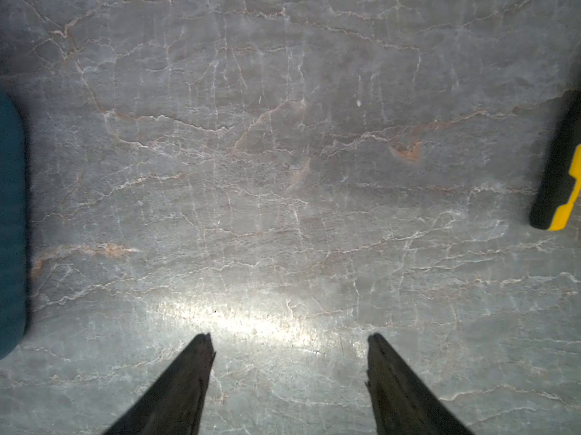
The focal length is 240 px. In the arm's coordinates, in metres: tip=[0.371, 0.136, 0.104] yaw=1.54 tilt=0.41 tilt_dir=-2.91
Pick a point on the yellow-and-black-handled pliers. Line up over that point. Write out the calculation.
Yellow-and-black-handled pliers: at (558, 191)
Spot straight below the gripper: (300, 273)
Gap right in the picture ≈ 0.158 m
Gap up in the picture ≈ 0.060 m
Picture right, in the arm's axes = (cos(yaw), sin(yaw)) = (cos(1.54), sin(1.54)) = (0.031, 1.000)
Picture up, in the arm's axes = (-sin(yaw), cos(yaw)) = (-1.000, 0.031)
Move = gap right × picture right + gap up × picture up = 0.158 × (0.031, 1.000) + 0.060 × (-1.000, 0.031) = (-0.055, 0.160) m
Goal = tip + move = (0.371, 0.136) + (-0.055, 0.160) = (0.316, 0.296) m
Length of the move = √((-0.055)² + 0.160²) = 0.169 m
Lined up before the move (within 0.02 m)? 0.169 ≥ 0.02, so no
